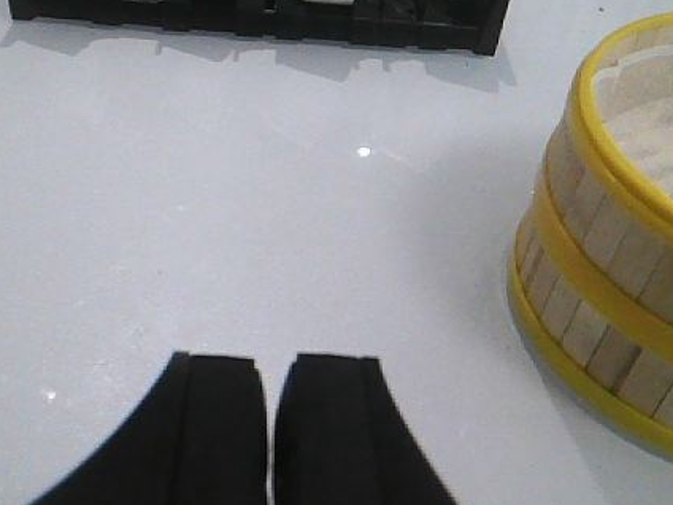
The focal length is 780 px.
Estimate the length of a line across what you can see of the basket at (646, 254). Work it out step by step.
True size ≈ 19.9 cm
Opposite edges: (644, 21), (644, 440)
Size in pixels = 440 − 21 = 419 px
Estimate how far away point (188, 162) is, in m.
0.529
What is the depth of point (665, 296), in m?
0.333
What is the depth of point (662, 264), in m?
0.327
